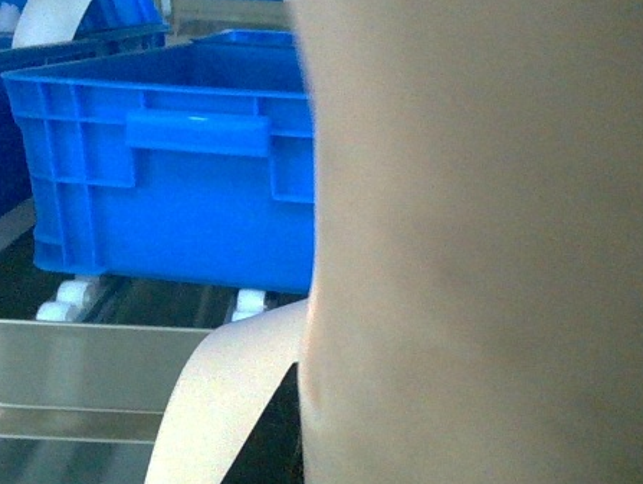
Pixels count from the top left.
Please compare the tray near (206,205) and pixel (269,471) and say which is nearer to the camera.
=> The closer one is pixel (269,471).
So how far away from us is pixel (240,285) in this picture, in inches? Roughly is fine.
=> It's roughly 18 in from the lens.
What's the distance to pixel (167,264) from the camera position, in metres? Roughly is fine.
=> Maybe 0.46 m.
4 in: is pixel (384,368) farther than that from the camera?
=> No
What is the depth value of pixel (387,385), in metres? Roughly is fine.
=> 0.06 m or so.
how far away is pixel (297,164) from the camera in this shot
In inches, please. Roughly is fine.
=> 16 in from the camera.
